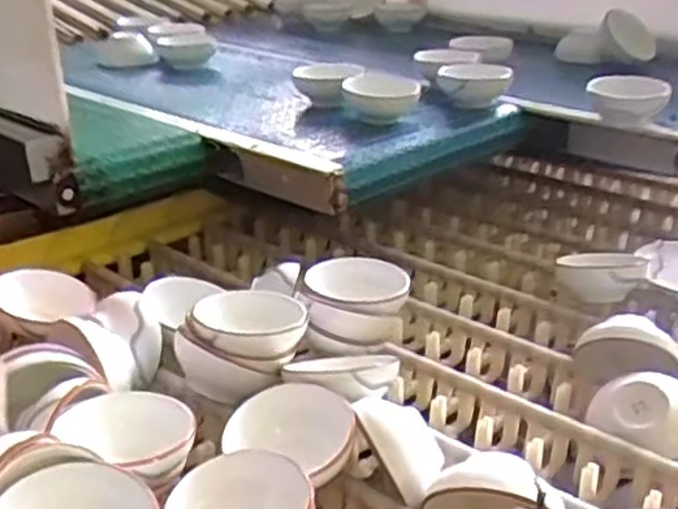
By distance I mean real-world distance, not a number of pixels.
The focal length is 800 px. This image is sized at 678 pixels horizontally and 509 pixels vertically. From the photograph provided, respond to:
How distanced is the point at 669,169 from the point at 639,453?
1.601ft

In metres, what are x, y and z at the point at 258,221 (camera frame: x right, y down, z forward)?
(-0.117, -0.047, 1.173)

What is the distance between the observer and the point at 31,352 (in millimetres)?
668

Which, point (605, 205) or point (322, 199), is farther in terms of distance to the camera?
point (605, 205)

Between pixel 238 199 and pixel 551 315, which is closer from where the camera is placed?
pixel 551 315

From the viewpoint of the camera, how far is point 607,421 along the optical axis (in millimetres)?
726

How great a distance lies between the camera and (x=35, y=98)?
1.030 m

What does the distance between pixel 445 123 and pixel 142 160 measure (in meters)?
0.405

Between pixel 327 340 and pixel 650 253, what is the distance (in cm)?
44.8

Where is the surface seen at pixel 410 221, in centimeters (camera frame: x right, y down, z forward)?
(10.2, -4.6, 114.1)

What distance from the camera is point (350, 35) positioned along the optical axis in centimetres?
153.8

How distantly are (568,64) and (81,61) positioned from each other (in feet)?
2.943

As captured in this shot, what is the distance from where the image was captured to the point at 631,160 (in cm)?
105.5

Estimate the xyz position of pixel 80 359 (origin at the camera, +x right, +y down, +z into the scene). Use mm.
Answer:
(-217, 88, 672)

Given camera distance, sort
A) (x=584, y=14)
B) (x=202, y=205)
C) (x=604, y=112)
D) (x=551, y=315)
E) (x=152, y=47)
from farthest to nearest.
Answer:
1. (x=152, y=47)
2. (x=584, y=14)
3. (x=202, y=205)
4. (x=604, y=112)
5. (x=551, y=315)

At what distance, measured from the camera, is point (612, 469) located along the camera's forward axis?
2.293ft

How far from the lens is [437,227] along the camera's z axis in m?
1.136

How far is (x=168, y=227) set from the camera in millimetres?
1204

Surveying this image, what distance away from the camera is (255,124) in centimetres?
110.1

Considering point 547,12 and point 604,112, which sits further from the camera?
point 547,12

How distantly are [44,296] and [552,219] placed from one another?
72.7cm

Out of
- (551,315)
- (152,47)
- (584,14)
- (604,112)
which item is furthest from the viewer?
(152,47)

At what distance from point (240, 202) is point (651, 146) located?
0.556 metres
